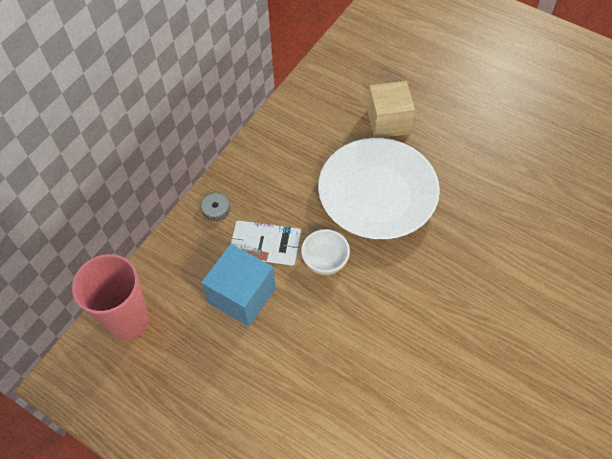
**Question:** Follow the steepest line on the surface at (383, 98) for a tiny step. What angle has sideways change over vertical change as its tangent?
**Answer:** about 90°

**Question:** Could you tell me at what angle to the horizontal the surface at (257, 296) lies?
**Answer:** about 89°

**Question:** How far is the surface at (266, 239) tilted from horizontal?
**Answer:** about 0°

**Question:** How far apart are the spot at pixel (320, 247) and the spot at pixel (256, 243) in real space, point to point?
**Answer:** about 83 mm

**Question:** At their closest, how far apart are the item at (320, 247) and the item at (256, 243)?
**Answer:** about 15 mm

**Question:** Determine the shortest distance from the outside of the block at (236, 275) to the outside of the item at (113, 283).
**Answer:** about 67 mm

